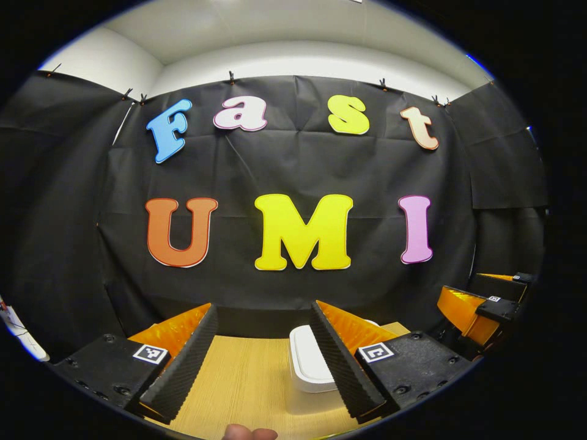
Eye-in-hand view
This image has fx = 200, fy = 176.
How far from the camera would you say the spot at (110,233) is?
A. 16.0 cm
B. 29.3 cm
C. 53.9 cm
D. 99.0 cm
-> C
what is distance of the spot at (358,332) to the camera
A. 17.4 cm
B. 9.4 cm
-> B
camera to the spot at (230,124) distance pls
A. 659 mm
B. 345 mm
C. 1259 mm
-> A
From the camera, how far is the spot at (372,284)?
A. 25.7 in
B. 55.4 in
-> A
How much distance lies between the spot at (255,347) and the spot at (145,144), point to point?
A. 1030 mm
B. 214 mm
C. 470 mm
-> A
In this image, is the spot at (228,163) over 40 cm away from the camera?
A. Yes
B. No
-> A
